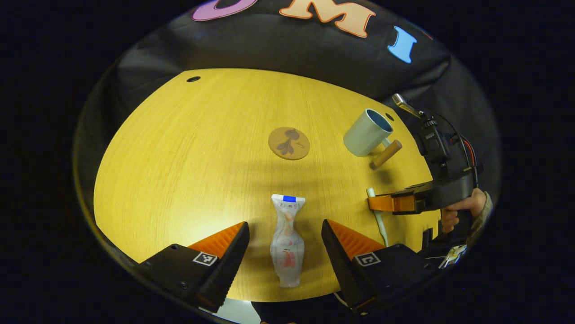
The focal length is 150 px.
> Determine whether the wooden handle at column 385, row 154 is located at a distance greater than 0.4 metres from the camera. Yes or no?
no
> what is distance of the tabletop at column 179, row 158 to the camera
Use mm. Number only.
205
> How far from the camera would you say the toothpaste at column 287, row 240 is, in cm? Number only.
16.0
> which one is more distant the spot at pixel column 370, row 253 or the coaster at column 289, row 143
coaster at column 289, row 143
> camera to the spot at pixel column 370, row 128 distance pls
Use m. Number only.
0.241
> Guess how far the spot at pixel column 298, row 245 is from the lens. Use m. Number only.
0.160
